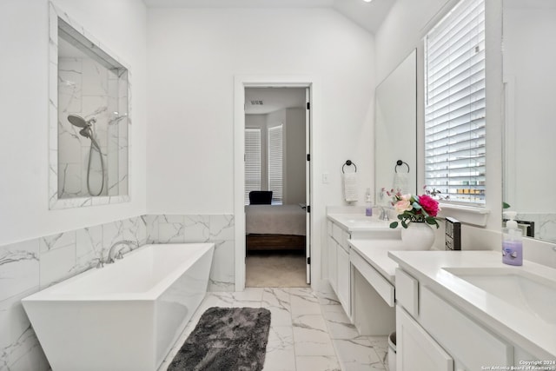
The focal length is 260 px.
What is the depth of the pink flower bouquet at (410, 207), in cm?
152.4
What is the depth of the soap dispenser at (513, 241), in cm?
103.6
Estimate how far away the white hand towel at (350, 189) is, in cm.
282.8
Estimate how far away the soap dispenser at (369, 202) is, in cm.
286.5
